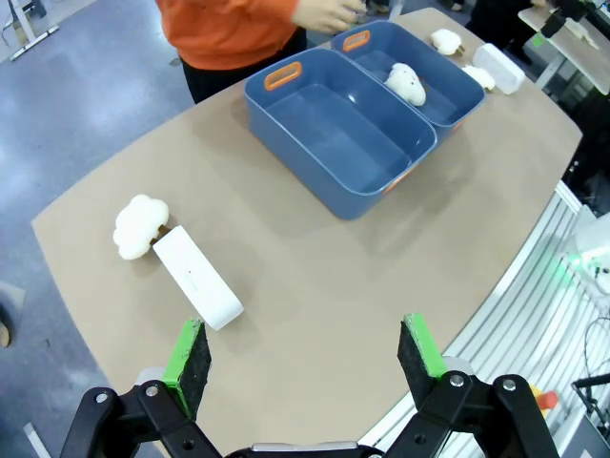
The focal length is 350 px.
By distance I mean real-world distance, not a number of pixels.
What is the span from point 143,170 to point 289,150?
0.251 m

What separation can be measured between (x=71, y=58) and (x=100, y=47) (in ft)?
0.823

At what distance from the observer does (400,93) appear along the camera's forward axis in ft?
2.002

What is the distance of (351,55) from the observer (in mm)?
656

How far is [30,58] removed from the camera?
6.241ft

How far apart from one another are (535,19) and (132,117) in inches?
88.66

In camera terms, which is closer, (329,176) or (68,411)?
(329,176)

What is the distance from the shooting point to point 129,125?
1691 millimetres

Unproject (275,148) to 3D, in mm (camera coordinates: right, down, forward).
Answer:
(-46, -137, 540)

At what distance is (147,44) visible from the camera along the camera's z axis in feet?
6.438

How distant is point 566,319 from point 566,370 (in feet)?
0.424

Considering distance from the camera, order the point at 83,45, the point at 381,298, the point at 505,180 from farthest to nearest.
the point at 83,45 → the point at 505,180 → the point at 381,298

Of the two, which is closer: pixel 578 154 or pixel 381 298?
pixel 381 298

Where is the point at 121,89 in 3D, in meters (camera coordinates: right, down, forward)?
(-1.125, -0.890, 1.790)

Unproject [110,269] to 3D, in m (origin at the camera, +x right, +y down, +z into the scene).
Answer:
(-0.294, 0.053, 0.464)

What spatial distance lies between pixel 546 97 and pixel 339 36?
64.2 centimetres

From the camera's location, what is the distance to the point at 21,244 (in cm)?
138.5

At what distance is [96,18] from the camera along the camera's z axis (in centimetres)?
210.4

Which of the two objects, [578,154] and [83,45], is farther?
[83,45]

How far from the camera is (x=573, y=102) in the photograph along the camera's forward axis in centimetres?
226.0

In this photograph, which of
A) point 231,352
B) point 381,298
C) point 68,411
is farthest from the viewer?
point 68,411

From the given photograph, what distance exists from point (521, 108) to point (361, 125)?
0.474 meters

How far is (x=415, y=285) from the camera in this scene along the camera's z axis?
504mm
